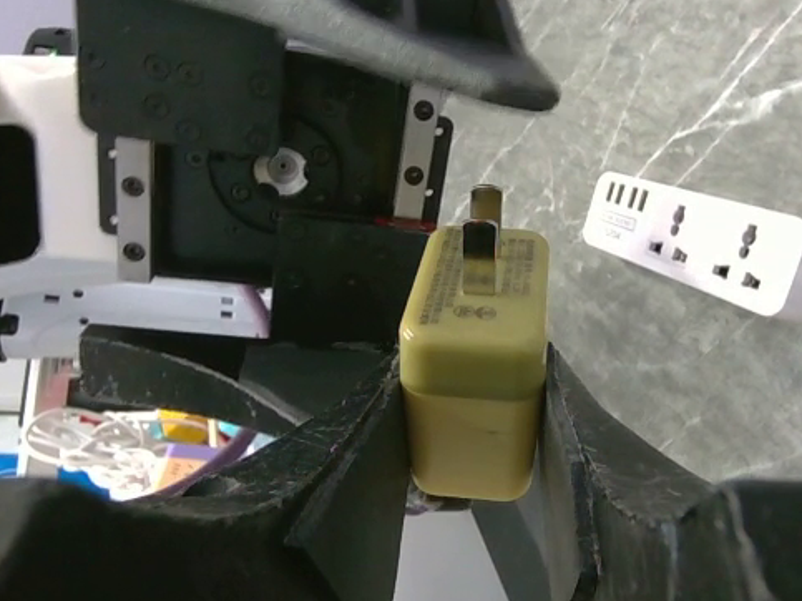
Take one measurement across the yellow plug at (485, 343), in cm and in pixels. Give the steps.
Physical span ≈ 2.5 cm
Edge pixels: (400, 341), (544, 345)
Apparent span = √((544 − 400)² + (345 − 341)²) = 144 px
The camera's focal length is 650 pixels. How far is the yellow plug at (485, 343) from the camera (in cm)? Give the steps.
Distance = focal length × physical span ÷ apparent span = 650 × 2.5 ÷ 144 = 11.3 cm
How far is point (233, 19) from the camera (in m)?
0.166
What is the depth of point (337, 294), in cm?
20.1
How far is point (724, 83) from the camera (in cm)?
38.5
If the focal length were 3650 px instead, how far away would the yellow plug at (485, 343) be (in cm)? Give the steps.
Distance = focal length × physical span ÷ apparent span = 3650 × 2.5 ÷ 144 = 63.4 cm
